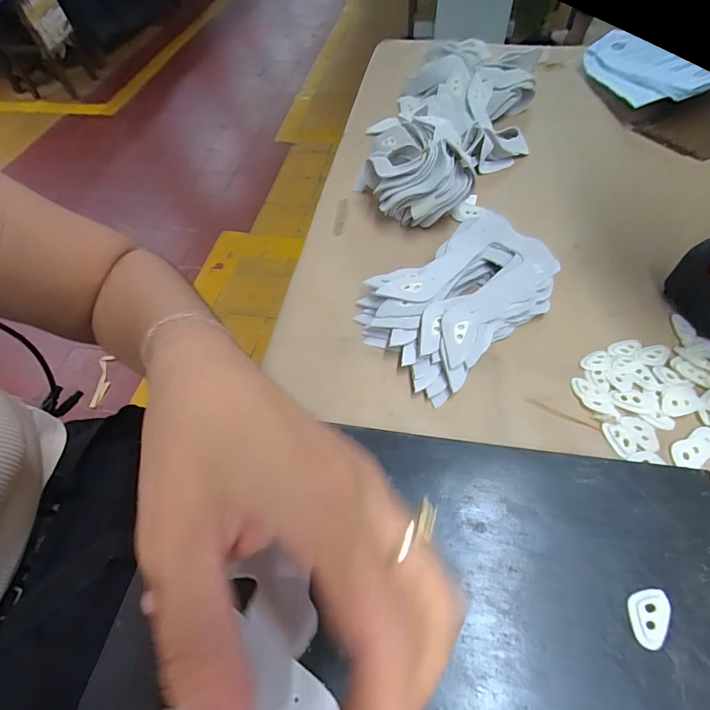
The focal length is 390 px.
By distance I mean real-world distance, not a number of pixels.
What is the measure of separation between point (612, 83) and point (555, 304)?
381 mm

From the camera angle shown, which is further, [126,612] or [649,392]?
[649,392]

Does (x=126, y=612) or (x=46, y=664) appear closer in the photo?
(x=126, y=612)

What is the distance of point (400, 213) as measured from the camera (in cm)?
37.8

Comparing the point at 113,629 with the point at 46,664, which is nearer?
the point at 113,629

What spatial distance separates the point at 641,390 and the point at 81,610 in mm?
409

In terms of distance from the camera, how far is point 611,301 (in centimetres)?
34.0

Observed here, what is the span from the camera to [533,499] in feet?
0.72

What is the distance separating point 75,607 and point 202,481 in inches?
9.63

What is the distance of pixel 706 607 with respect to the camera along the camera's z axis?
0.19 metres

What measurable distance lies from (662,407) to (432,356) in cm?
15.7

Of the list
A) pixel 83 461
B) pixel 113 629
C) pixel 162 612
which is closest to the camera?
pixel 162 612

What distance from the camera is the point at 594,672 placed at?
0.18 m

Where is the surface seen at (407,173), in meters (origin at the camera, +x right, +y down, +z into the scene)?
(0.046, -0.161, 0.349)

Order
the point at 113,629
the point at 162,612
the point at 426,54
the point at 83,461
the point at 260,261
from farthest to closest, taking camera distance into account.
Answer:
the point at 260,261, the point at 426,54, the point at 83,461, the point at 113,629, the point at 162,612

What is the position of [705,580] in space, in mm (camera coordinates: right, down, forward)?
(172, 111, 193)

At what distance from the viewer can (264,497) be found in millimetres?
109

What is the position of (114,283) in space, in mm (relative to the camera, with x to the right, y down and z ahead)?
(-154, -46, 252)

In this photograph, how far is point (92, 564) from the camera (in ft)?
0.90

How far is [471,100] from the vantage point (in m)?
0.45

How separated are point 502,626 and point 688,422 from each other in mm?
187

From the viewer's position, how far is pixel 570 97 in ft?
1.53
